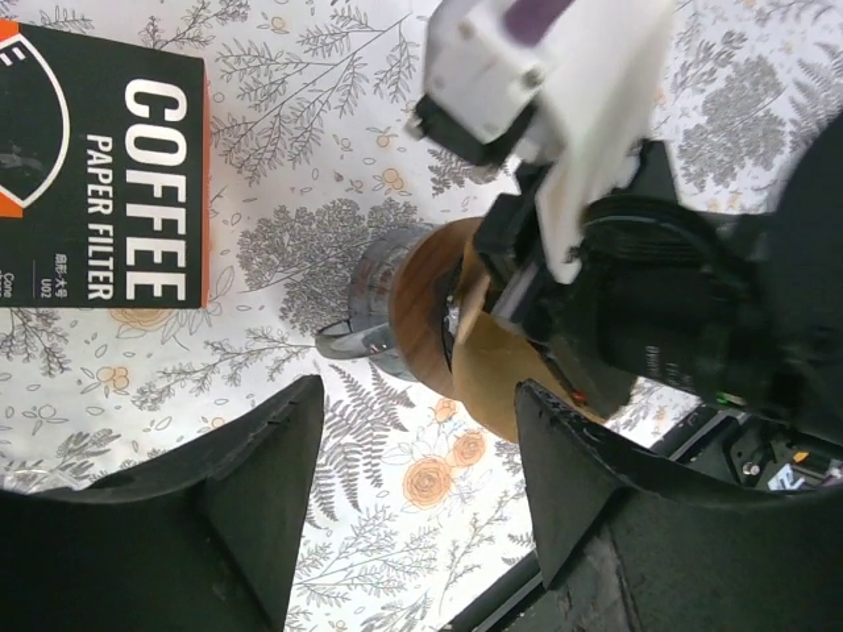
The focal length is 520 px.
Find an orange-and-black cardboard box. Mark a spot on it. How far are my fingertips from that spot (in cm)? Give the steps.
Where the fingertips would meet: pixel (416, 387), depth ≈ 14.9 cm
Orange-and-black cardboard box: pixel (103, 119), depth ≈ 24.5 cm
Forward = object depth - fingertip depth = 24.5 - 14.9 = 9.6 cm
Right of the fingertips ≈ -15.2 cm
Down from the fingertips ≈ -11.7 cm
Distance = sqrt(forward^2 + right^2 + down^2) = sqrt(9.6^2 + (-15.2)^2 + (-11.7)^2) = 21.4 cm
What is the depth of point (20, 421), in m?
0.294
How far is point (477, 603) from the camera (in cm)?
42.1
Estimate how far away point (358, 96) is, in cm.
34.8
